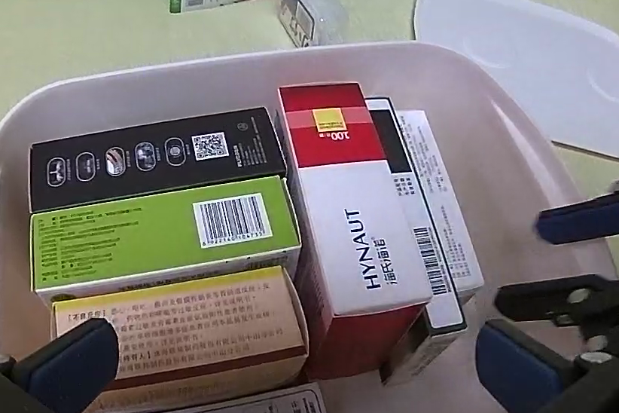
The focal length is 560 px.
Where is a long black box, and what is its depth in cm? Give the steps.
Position in the image: (170, 155)
Opposite edges: (29, 176), (278, 141)
Apparent span = sqrt((278 - 29)**2 + (176 - 141)**2) = 251 px
Real span ~ 12.5 cm
Distance from the camera = focal length * real span / apparent span = 560 * 12.5 / 251 = 27.9 cm
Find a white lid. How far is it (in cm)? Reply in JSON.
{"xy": [571, 74], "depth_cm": 51.6}
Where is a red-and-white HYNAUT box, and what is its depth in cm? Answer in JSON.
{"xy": [363, 281], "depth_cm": 23.4}
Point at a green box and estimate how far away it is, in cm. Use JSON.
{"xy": [166, 237], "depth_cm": 24.2}
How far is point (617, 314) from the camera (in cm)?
17.0
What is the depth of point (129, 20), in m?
0.492
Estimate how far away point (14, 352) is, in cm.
20.7
